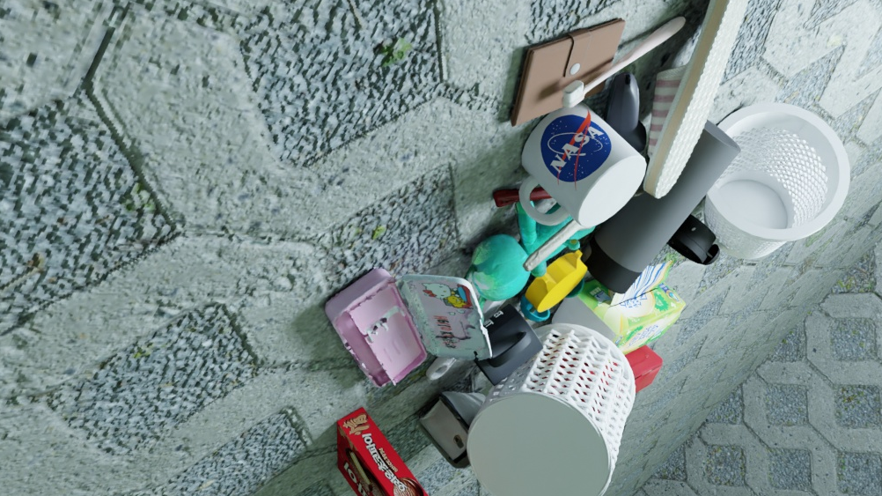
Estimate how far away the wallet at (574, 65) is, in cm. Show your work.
Endpoints: (512, 125), (624, 21)
True size ≈ 14.3 cm
Size in the image = √((624 − 512)² + (125 − 21)²) = 153 px
Focal length ≈ 810 px
Depth = focal length × true size ÷ size in the image = 810 × 14.3 ÷ 153 = 75.7 cm
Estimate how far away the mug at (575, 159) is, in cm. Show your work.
Endpoints: (521, 164), (646, 164)
True size ≈ 12.7 cm
Size in the image = 646 − 521 = 125 px
Depth = focal length × true size ÷ size in the image = 810 × 12.7 ÷ 125 = 82.3 cm
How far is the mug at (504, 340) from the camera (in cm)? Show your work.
Endpoints: (476, 365), (528, 323)
True size ≈ 8.1 cm
Size in the image = √((528 − 476)² + (365 − 323)²) = 67 px
Depth = focal length × true size ÷ size in the image = 810 × 8.1 ÷ 67 = 97.9 cm
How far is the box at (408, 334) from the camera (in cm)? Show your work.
Endpoints: (338, 335), (478, 294)
True size ≈ 15.6 cm
Size in the image = √((478 − 338)² + (335 − 294)²) = 146 px
Depth = focal length × true size ÷ size in the image = 810 × 15.6 ÷ 146 = 86.5 cm
